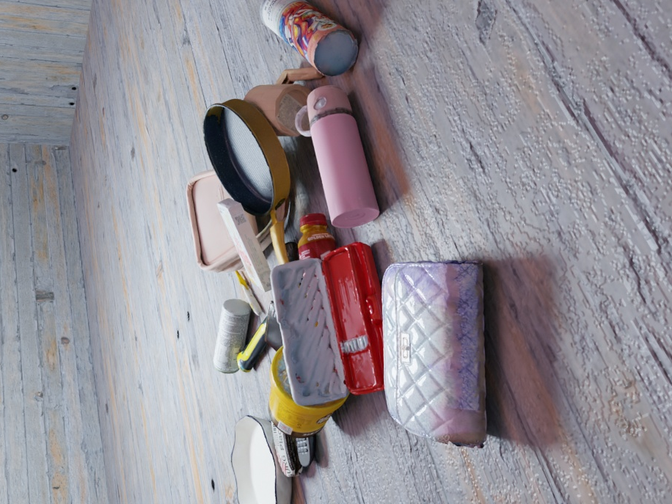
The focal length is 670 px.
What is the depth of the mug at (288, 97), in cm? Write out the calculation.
Opposite edges: (268, 120), (319, 72)
Physical span parallel to the image plane ≈ 11.1 cm
Span in the image = √((319 - 268)² + (120 - 72)²) = 70 px
Depth = focal length · physical span / span in the image = 670 · 11.1 / 70 = 106.2 cm
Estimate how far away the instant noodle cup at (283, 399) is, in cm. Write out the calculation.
Opposite edges: (272, 357), (340, 407)
Physical span parallel to the image plane ≈ 12.5 cm
Span in the image = √((340 - 272)² + (407 - 357)²) = 84 px
Depth = focal length · physical span / span in the image = 670 · 12.5 / 84 = 99.7 cm
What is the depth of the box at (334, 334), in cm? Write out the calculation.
Opposite edges: (330, 251), (330, 401)
Physical span parallel to the image plane ≈ 20.5 cm
Span in the image = 401 - 251 = 150 px
Depth = focal length · physical span / span in the image = 670 · 20.5 / 150 = 91.6 cm
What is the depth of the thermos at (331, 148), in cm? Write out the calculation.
Opposite edges: (313, 89), (360, 225)
Physical span parallel to the image plane ≈ 20.0 cm
Span in the image = √((360 - 313)² + (225 - 89)²) = 144 px
Depth = focal length · physical span / span in the image = 670 · 20.0 / 144 = 93.1 cm
